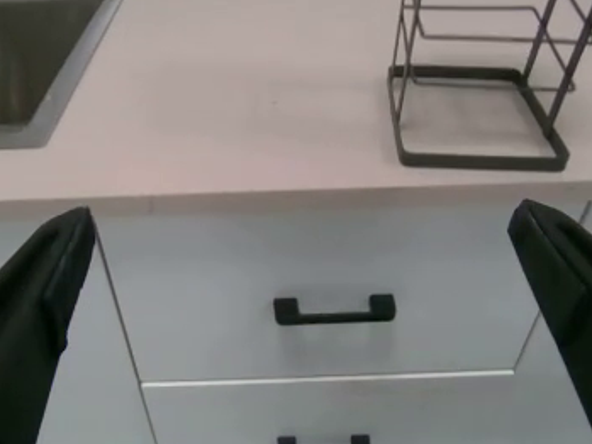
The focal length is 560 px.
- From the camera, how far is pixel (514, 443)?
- Roughly 657mm
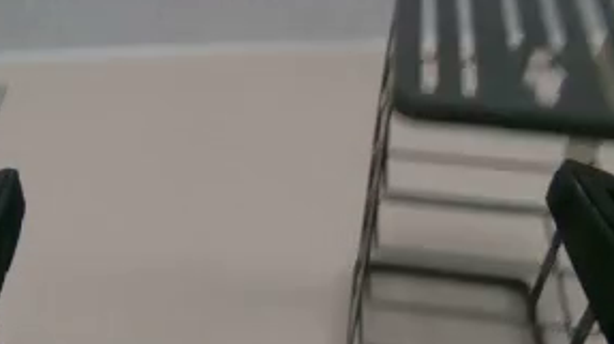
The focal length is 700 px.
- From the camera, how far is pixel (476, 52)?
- Roughly 290mm
